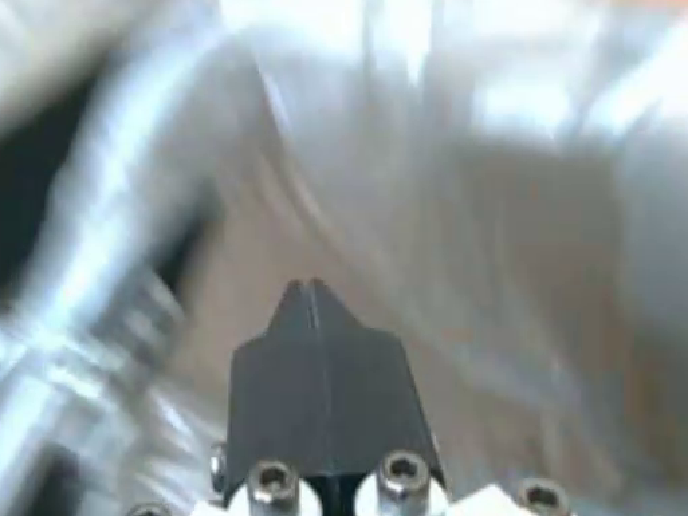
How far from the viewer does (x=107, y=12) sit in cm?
50.8

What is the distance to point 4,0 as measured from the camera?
0.377 m

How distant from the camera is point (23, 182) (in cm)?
46.6

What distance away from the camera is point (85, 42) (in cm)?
49.6

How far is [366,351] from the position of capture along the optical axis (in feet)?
0.411
